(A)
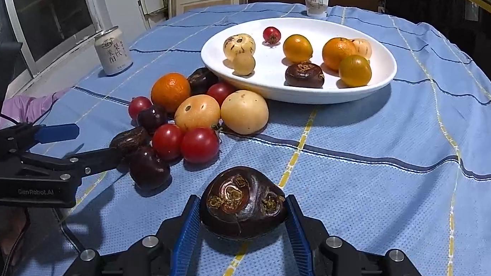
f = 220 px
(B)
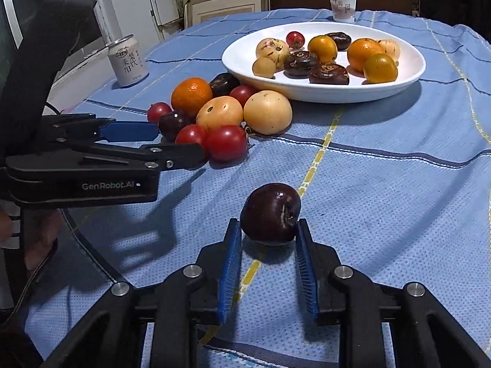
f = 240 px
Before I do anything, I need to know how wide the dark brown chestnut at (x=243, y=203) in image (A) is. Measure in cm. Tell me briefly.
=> Close to 4.3cm.
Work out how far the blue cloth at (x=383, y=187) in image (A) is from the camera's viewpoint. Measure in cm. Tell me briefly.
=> 13.7cm.
